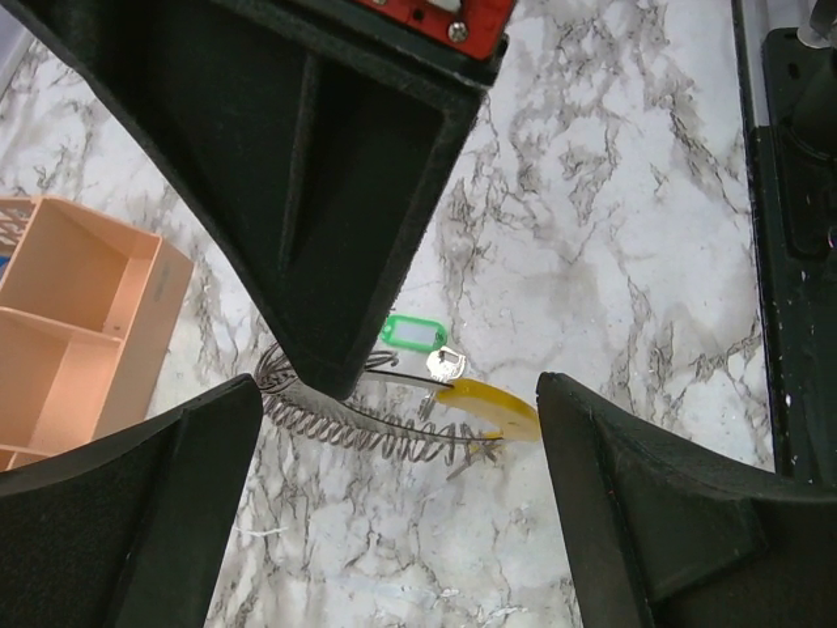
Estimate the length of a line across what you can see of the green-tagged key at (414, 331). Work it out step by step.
Physical span: about 2.3 cm
Opposite edges: (411, 350), (417, 317)
Span in pixels = sqrt((417 - 411)^2 + (350 - 317)^2) = 34 px
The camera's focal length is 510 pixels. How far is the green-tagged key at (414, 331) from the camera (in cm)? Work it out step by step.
Distance = focal length * physical span / span in pixels = 510 * 2.3 / 34 = 34.5 cm
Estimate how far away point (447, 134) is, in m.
0.072
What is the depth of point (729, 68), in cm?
40.0
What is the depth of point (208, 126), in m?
0.091
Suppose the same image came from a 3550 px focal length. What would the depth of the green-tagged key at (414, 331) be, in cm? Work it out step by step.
Distance = focal length * physical span / span in pixels = 3550 * 2.3 / 34 = 240.1 cm
